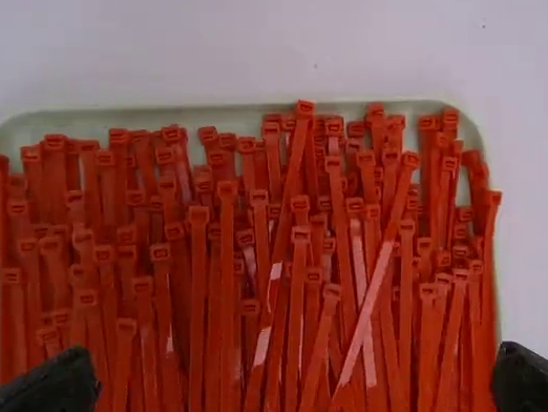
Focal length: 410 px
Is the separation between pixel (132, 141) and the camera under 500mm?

Yep.

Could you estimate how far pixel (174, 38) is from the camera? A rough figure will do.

225mm.

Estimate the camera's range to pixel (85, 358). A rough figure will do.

93mm.

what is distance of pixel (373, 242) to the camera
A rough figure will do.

203mm.

